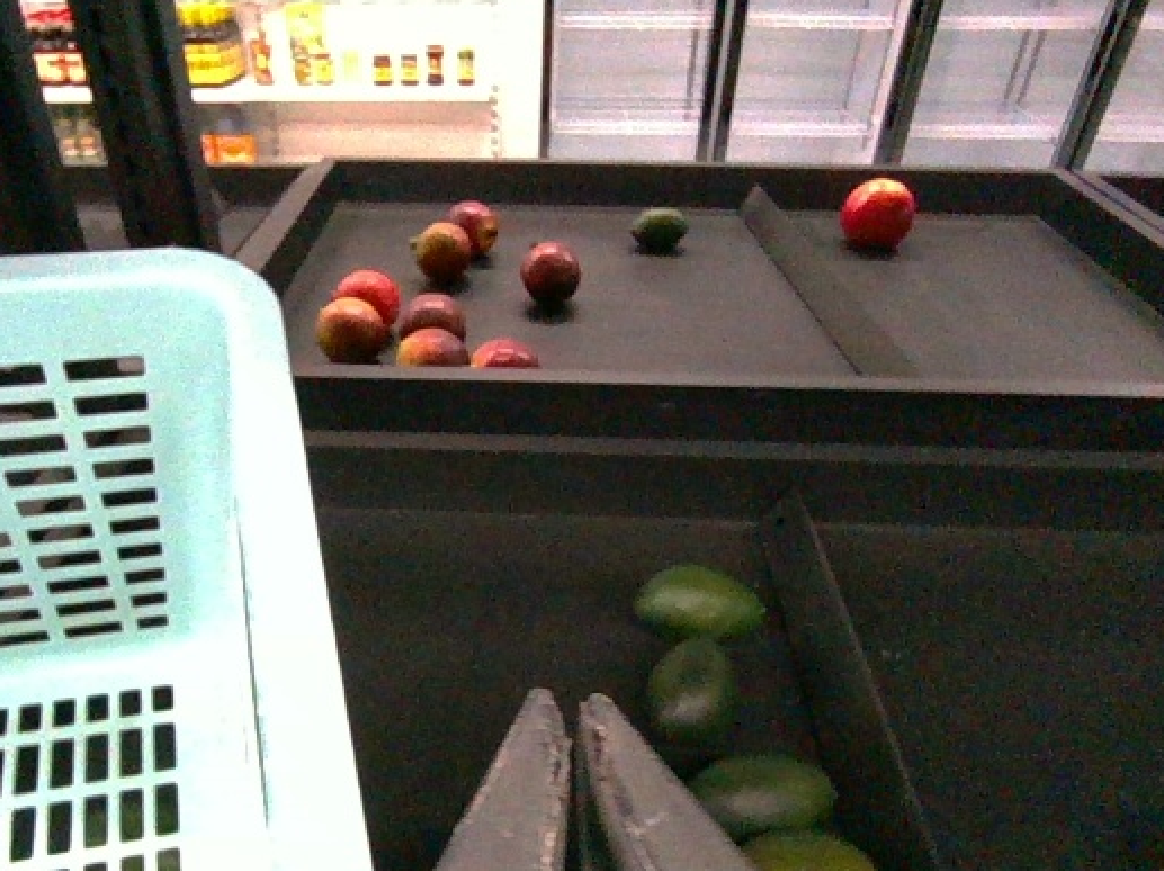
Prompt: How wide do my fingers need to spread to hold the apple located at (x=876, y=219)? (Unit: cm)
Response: Approximately 9.5 centimetres.

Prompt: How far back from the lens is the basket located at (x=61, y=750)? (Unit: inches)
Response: I'd estimate 14.7 inches.

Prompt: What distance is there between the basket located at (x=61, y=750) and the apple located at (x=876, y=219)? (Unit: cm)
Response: Somewhere around 124.5 centimetres.

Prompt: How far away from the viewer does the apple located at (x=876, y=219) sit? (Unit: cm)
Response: Approximately 124.5 centimetres.

